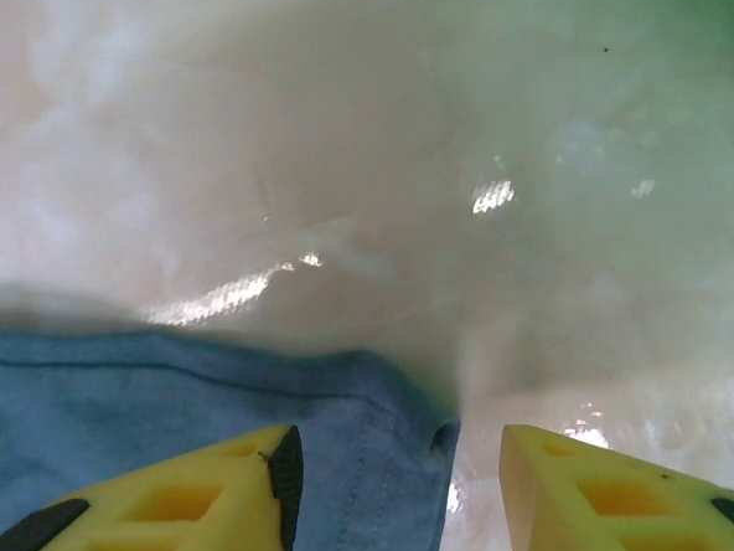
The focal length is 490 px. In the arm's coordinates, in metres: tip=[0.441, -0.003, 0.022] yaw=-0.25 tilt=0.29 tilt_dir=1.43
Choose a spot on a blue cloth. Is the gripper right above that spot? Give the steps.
Blue cloth: at (97, 408)
Going straight down, the gripper lands at: (401, 418)
Offset right in the image ~ -0.068 m
Offset up in the image ~ 0.002 m
Image right, in the arm's axes = (cos(yaw), sin(yaw)) = (cos(-0.25), sin(-0.25)) = (0.969, -0.247)
Image up, in the arm's axes = (-sin(yaw), cos(yaw)) = (0.247, 0.969)
Move = offset right * image right + offset up * image up = -0.068 * (0.969, -0.247) + 0.002 * (0.247, 0.969) = (-0.065, 0.019) m
Goal = tip + move = (0.441, -0.003) + (-0.065, 0.019) = (0.376, 0.016) m
Length of the move = sqrt((-0.065)**2 + 0.019**2) = 0.068 m
Lined up (within 0.02 m)? 0.068 >= 0.02, so no
